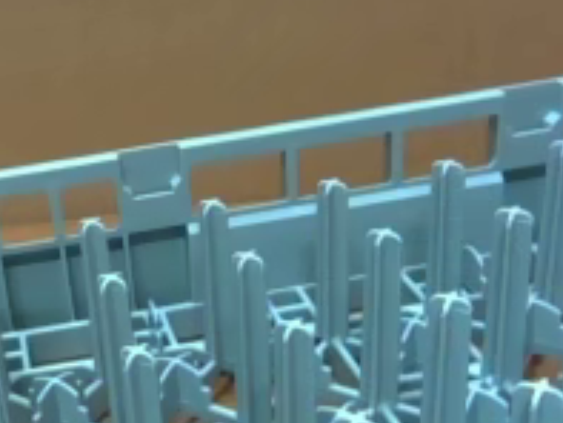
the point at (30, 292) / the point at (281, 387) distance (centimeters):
17.9
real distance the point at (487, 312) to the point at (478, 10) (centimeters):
24.6
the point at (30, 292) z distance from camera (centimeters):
44.9
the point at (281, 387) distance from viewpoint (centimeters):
32.0
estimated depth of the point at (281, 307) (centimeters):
47.3
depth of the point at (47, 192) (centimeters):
43.2
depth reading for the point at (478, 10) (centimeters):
61.7
